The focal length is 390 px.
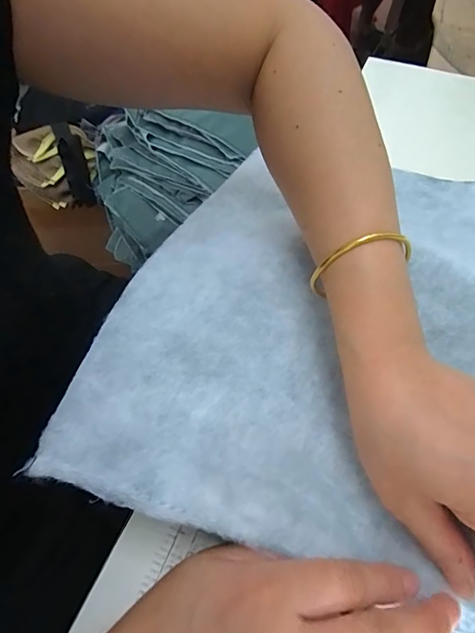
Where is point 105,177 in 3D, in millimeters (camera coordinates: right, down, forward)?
(-214, -231, 635)

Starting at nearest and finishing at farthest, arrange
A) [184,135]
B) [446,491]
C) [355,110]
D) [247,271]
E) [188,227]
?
[446,491] → [355,110] → [247,271] → [188,227] → [184,135]

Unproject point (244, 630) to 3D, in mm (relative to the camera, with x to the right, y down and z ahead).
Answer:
(4, 123, 174)

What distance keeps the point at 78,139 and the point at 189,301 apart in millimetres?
514

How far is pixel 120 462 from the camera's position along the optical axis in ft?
0.71

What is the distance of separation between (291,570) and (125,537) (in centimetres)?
9.6

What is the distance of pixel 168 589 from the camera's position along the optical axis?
0.20 meters

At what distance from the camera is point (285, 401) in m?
0.24

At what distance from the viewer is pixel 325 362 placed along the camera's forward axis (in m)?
0.25

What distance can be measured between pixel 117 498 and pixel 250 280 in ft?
0.45

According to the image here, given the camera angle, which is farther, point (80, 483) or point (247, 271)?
point (247, 271)

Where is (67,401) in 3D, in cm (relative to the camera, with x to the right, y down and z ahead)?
(-8.8, 4.2, 22.4)

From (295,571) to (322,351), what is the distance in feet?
0.38

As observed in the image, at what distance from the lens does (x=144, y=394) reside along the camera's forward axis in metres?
0.23

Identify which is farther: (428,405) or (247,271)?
(247,271)

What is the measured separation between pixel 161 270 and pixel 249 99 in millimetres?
124

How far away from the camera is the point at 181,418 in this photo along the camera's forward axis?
232mm

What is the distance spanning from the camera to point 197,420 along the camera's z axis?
0.764 feet

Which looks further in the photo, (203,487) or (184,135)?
(184,135)

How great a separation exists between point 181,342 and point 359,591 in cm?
14.9

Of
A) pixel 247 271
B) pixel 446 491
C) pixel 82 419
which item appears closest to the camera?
pixel 446 491

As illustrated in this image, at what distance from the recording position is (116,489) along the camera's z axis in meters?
0.21

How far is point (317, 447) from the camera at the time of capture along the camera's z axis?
23.7cm
